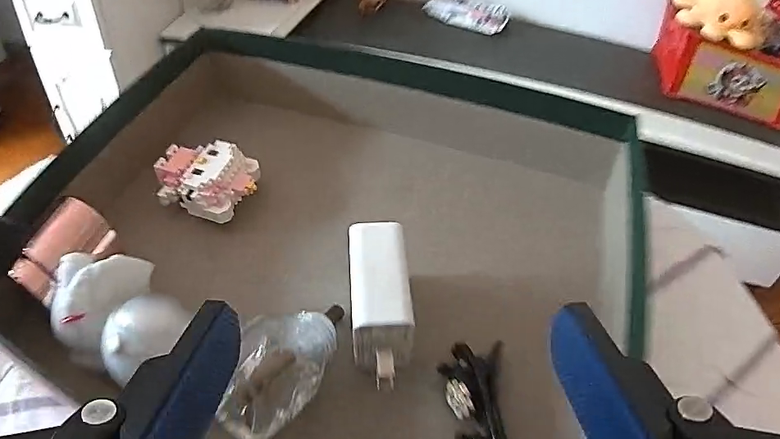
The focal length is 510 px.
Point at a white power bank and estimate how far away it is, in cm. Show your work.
Position in the image: (376, 249)
Opposite edges: (377, 222), (386, 383)
Apparent span = √((386 − 377)² + (383 − 222)²) = 161 px
Real span ≈ 6.7 cm
Depth = focal length × real span / apparent span = 510 × 6.7 / 161 = 21.2 cm
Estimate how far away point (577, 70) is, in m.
1.004
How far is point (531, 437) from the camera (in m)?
0.184
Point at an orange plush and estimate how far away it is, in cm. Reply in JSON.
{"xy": [718, 4], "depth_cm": 81.7}
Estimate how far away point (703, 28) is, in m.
0.849
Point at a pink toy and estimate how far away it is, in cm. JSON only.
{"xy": [207, 182], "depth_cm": 24.7}
